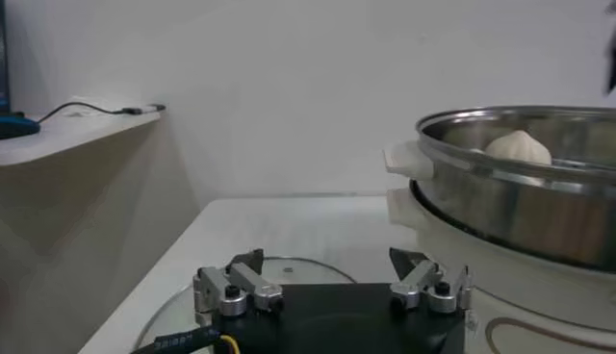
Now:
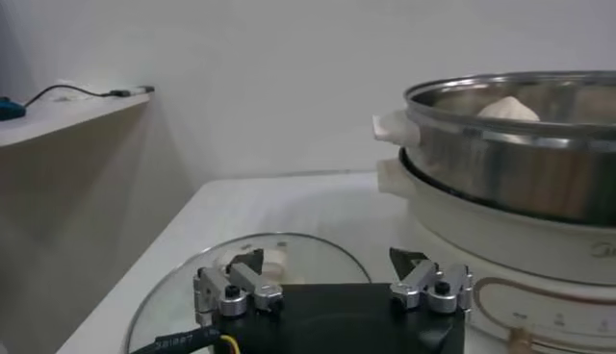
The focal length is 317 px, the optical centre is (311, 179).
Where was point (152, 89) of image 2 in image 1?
[163, 108]
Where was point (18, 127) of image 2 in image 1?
[31, 145]
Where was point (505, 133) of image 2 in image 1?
[517, 173]
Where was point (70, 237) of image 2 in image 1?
[73, 250]
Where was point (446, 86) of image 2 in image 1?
[458, 116]
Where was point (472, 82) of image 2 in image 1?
[484, 113]
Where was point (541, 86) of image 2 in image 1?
[553, 120]
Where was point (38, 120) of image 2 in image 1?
[50, 137]
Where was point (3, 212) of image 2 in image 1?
[9, 222]
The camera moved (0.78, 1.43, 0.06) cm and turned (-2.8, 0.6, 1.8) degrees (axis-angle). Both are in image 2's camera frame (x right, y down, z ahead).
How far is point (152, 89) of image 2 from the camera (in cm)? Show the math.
Same point in image 1: (163, 108)
Lens distortion: small
With the camera's turn undone = (163, 108) rotated by (2.8, -0.6, -1.8) degrees = (155, 96)
Shift in y = 96 - 89 = 7 px, too small to triangulate
Estimated depth ~ 68.9 cm
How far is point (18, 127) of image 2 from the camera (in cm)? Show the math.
Same point in image 1: (31, 145)
Lens distortion: small
With the camera's turn undone = (31, 145) rotated by (2.8, -0.6, -1.8) degrees = (22, 138)
Shift in y = 138 - 127 = 11 px
Pixels from centre = 138 - 179 = -41 px
Depth = (focal length * move down - pixels from centre * move ahead) / shift = (317 * 1.43 - (-41) * 0.06) / 11 = (453.31 - (-2.46)) / 11 = 455.77 / 11 = 41.4 cm
